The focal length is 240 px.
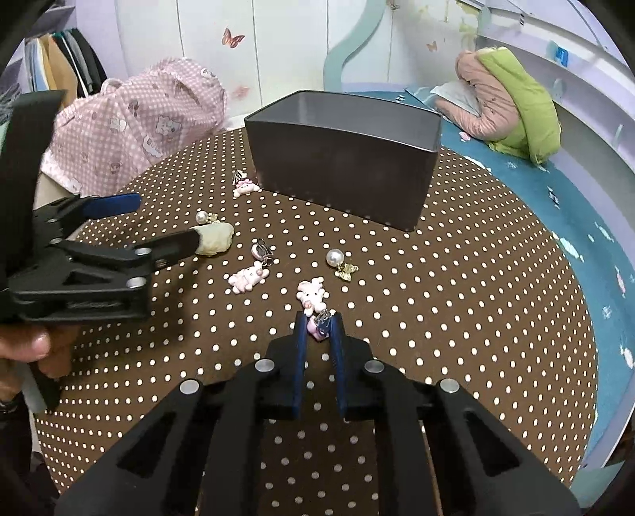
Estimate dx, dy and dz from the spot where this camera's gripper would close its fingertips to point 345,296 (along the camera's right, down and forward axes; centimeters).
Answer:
(1.6, -1.4, 1.6)

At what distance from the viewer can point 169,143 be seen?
71.4 centimetres

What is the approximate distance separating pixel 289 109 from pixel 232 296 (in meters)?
0.18

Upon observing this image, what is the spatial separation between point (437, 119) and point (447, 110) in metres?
1.22

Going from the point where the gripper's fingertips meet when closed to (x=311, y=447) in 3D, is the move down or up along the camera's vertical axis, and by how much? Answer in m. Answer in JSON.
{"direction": "down", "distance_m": 0.055}

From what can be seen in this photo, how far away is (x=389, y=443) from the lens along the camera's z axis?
42mm

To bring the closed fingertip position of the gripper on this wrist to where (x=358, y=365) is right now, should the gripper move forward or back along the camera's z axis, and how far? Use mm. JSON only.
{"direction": "back", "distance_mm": 54}

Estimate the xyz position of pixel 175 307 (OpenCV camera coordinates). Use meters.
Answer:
(-0.095, 0.033, 0.143)

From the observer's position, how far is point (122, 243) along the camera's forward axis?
0.605 feet

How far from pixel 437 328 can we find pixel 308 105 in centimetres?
23.1

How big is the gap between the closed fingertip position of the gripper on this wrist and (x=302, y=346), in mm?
42

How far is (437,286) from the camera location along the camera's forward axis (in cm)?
14.7

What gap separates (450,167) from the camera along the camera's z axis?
23.4 centimetres

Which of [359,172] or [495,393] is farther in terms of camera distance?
[359,172]

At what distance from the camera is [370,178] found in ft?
0.51

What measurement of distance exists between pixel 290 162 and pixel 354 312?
11.8 centimetres

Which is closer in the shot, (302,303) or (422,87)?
(302,303)

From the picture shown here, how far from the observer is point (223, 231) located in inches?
6.71

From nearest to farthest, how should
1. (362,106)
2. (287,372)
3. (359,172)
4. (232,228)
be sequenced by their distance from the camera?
(287,372), (359,172), (232,228), (362,106)

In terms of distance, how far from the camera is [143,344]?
0.13 m

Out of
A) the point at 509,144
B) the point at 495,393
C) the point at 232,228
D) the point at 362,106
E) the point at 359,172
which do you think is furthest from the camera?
the point at 509,144

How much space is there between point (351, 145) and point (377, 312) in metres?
0.10

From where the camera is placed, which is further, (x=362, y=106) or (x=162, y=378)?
(x=362, y=106)

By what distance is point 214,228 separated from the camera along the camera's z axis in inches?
6.67

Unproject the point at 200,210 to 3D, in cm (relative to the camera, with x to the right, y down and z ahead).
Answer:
(-10.6, -4.3, 20.2)

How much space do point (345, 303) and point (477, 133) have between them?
1216 mm

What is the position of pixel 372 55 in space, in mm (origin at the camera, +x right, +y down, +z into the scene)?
(333, -1216, 1064)
